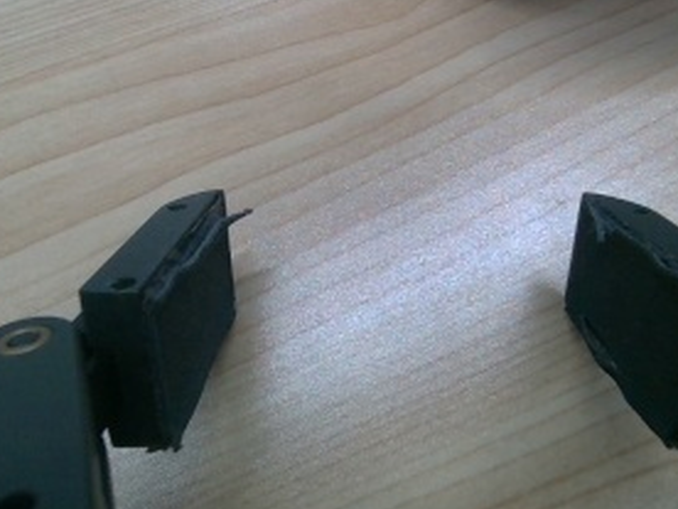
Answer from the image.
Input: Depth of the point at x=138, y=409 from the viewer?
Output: That's 7.0 centimeters.
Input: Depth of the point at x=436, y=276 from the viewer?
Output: That's 10.8 centimeters.
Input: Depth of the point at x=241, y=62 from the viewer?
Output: That's 13.3 centimeters.
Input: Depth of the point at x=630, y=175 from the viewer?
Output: That's 11.6 centimeters.
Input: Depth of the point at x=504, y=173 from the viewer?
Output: That's 11.7 centimeters.
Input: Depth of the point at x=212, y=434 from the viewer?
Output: That's 9.7 centimeters.
